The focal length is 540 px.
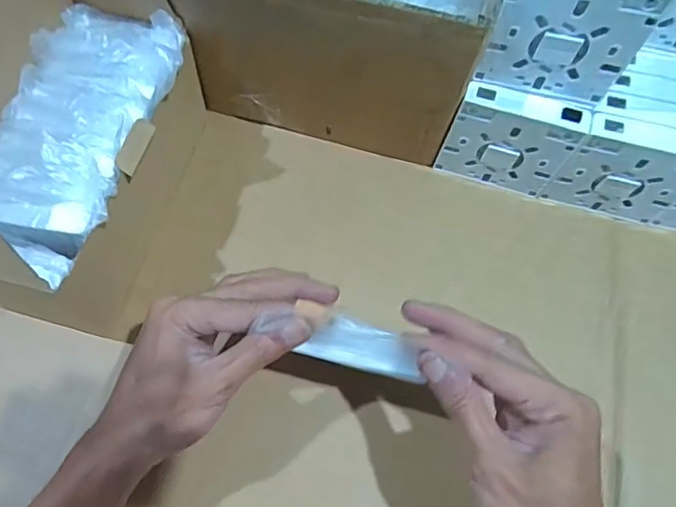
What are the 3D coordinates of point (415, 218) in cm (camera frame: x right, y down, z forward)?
(6.2, -2.9, 45.3)

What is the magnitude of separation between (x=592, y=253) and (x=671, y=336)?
79 mm

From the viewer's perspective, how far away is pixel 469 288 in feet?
1.402

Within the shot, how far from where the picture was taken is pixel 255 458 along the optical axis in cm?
35.8

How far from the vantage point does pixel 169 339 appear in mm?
281

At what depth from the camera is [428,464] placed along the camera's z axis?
367 millimetres

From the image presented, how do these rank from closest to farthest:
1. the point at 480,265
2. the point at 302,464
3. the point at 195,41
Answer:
the point at 302,464, the point at 195,41, the point at 480,265

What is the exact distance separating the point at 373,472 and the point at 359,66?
0.921 feet

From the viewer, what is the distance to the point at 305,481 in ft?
1.168

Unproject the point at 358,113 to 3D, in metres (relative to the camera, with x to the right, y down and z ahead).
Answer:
(0.014, -0.110, 0.431)

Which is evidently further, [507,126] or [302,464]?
[507,126]

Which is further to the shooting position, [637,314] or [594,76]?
[637,314]

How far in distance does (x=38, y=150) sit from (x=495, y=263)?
0.339 m

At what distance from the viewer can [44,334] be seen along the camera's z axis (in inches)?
14.95

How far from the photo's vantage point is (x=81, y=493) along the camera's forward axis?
261 mm

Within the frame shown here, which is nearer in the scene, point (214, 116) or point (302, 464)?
point (302, 464)

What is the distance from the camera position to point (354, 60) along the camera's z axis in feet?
1.262

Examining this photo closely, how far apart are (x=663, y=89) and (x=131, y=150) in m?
0.367

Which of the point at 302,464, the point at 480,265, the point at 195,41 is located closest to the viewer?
the point at 302,464

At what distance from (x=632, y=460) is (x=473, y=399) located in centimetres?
18.1

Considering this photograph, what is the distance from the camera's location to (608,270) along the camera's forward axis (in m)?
0.443

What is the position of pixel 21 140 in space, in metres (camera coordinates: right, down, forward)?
(-0.203, -0.073, 0.326)

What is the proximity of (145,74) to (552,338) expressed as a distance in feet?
1.141
